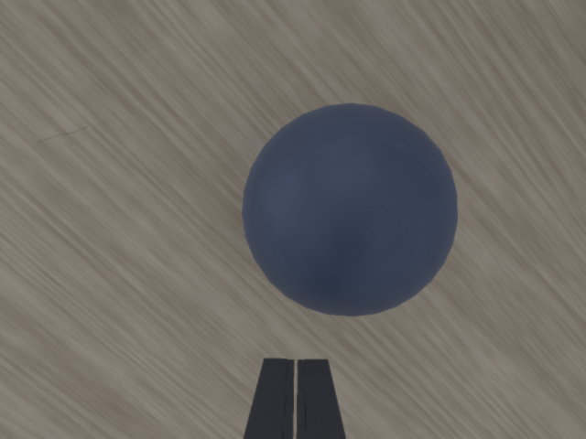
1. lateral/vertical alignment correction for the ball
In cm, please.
right: 1.3; up: 5.1
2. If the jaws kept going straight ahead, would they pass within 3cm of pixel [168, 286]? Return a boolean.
false
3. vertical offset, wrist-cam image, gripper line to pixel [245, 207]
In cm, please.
up: 4.9
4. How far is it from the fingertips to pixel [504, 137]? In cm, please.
12.8
